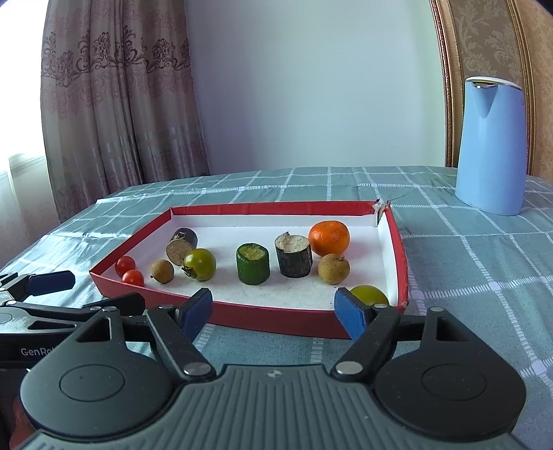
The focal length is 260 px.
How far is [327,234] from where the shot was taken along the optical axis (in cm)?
25.9

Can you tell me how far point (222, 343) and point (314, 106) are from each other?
3.539ft

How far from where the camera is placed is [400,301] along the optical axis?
16.2 cm

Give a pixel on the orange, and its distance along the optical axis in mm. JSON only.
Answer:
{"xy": [329, 238], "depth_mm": 258}

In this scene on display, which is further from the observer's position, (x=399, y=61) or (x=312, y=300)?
(x=399, y=61)

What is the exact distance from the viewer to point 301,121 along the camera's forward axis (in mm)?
1091

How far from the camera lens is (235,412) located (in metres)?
0.043

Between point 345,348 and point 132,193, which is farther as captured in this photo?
point 132,193

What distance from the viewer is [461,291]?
0.625 feet

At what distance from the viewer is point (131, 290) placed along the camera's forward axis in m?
0.211

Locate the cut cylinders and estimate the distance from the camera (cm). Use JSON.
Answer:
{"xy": [253, 264], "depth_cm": 23.9}

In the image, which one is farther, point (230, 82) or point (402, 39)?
point (230, 82)

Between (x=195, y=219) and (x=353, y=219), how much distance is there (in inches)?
9.04

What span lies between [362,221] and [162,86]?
1.231 meters

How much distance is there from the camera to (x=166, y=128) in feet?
3.819

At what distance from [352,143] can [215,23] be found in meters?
0.949

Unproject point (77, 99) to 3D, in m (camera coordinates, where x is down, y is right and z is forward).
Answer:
(-0.523, -0.786, 0.707)

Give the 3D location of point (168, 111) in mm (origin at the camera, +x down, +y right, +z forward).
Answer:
(-604, -538, 1136)

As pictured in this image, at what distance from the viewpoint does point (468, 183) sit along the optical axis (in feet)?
1.159
